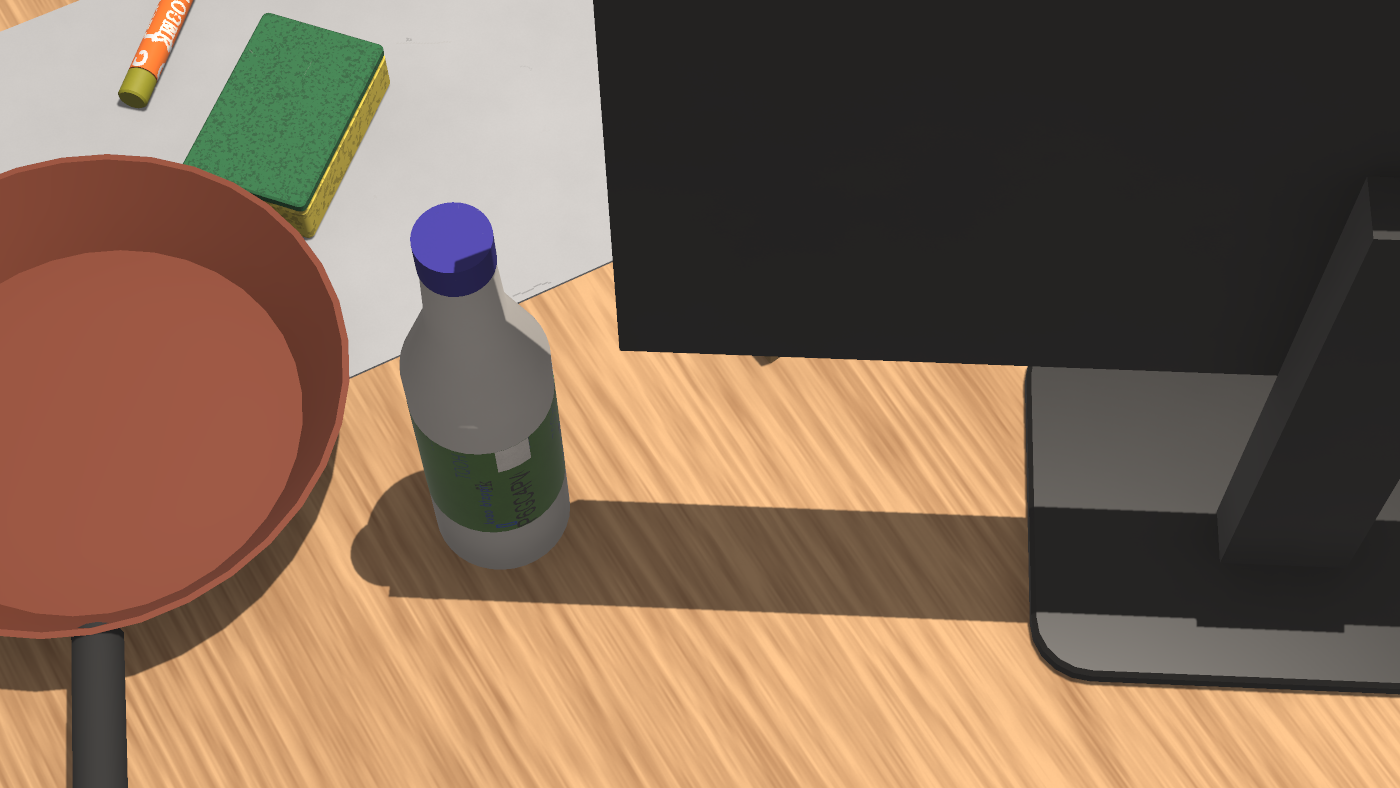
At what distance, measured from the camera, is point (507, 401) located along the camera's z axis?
90.8 cm

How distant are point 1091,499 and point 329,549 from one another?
0.339 metres

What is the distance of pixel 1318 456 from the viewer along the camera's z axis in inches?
36.55

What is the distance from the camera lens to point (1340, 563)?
101.8 centimetres

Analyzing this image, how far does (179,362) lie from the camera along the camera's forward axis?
1078 millimetres

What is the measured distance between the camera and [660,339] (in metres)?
0.924

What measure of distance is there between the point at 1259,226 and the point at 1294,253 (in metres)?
0.024

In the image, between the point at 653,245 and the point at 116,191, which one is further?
the point at 116,191

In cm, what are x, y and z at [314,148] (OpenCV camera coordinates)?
(-18.1, -11.5, 110.1)

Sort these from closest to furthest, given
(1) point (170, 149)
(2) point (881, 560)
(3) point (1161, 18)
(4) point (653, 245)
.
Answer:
(3) point (1161, 18) < (4) point (653, 245) < (2) point (881, 560) < (1) point (170, 149)

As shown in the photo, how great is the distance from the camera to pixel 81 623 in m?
0.991

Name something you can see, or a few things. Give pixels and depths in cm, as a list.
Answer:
- sponge [293, 116]: 110.9 cm

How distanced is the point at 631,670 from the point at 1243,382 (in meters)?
0.308

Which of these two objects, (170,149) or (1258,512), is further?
(170,149)

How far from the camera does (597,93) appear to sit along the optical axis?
1.151 metres

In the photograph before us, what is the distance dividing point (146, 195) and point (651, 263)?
326mm

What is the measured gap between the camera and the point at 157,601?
1.013 m

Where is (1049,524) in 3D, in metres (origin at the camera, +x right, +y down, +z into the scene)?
(0.154, 0.058, 1.033)
